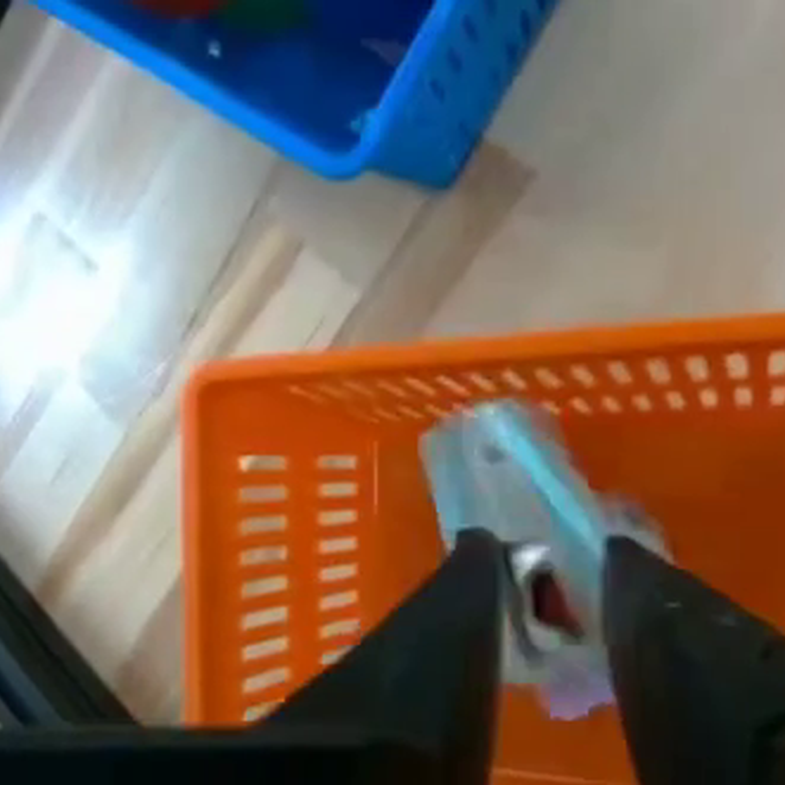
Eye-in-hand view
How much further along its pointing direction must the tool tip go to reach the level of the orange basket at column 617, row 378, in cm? About 4.6 cm
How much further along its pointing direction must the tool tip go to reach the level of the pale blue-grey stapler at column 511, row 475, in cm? About 2.7 cm
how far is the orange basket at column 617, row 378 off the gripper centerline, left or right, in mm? 16 mm right
